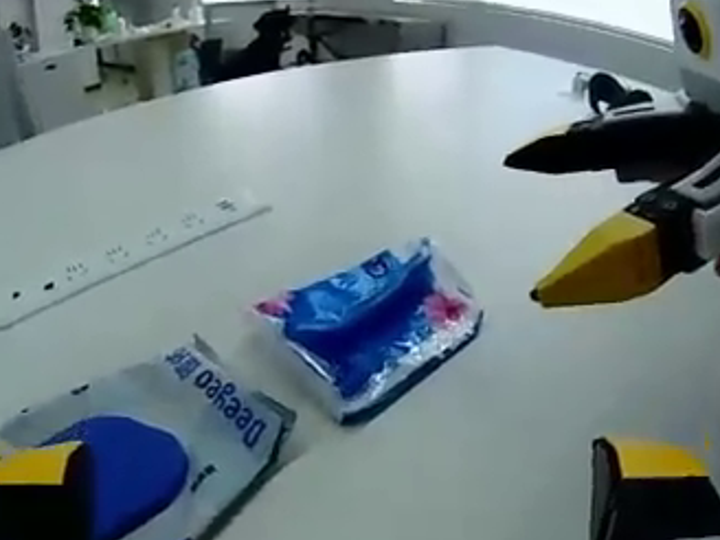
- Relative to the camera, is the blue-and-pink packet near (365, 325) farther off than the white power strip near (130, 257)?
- No
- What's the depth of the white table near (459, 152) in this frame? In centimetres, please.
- About 60.8 centimetres
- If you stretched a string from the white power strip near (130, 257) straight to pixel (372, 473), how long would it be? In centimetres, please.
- About 28.4 centimetres
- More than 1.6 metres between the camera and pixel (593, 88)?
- No
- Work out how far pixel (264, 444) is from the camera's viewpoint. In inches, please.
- About 8.7 inches
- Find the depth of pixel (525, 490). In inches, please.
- About 8.4 inches
